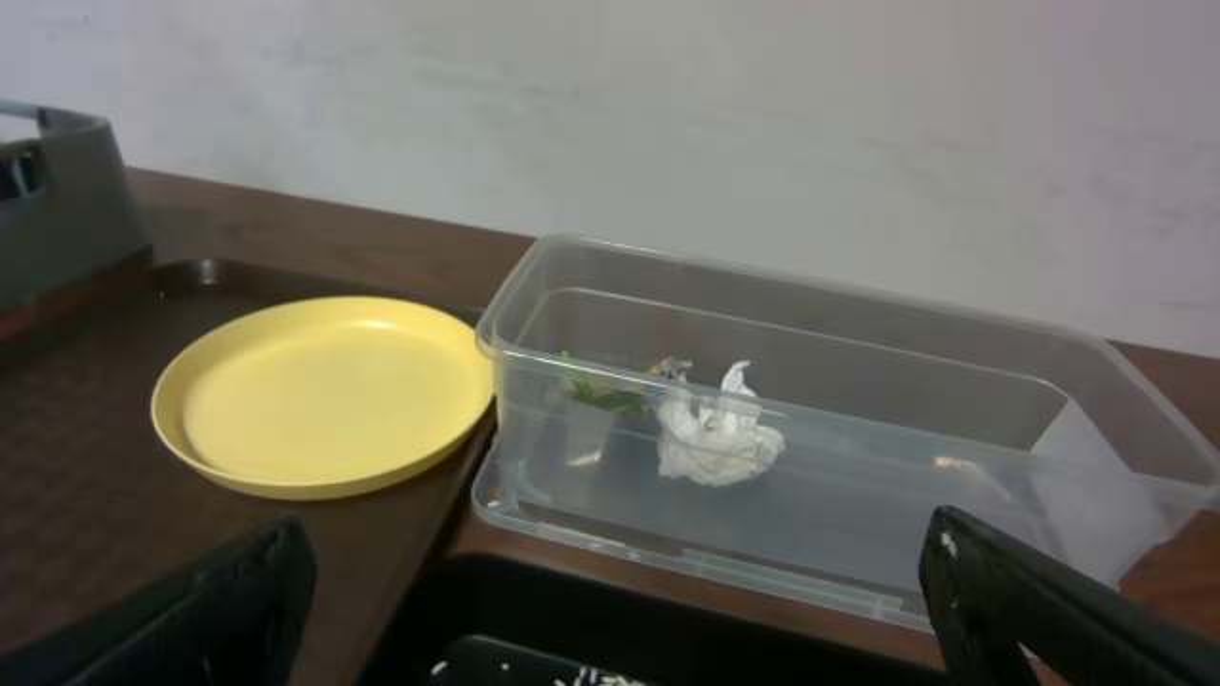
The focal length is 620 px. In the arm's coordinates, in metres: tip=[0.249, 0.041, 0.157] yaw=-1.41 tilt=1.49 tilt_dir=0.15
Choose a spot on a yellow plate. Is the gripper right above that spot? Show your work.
Yellow plate: pixel (328, 393)
Where the gripper would land: below the picture
Offset right in the picture: about -0.154 m
Offset up in the picture: about 0.244 m
Picture right, in the arm's axes = (cos(yaw), sin(yaw)) = (cos(-1.41), sin(-1.41)) = (0.160, -0.987)
Picture up, in the arm's axes = (-sin(yaw), cos(yaw)) = (0.987, 0.160)
Move = offset right * picture right + offset up * picture up = -0.154 * (0.160, -0.987) + 0.244 * (0.987, 0.160) = (0.216, 0.191) m
Target = tip + move = (0.249, 0.041) + (0.216, 0.191) = (0.465, 0.232) m
Distance to move = sqrt(0.216^2 + 0.191^2) = 0.288 m
Lined up (within 0.02 m)? 0.288 >= 0.02, so no
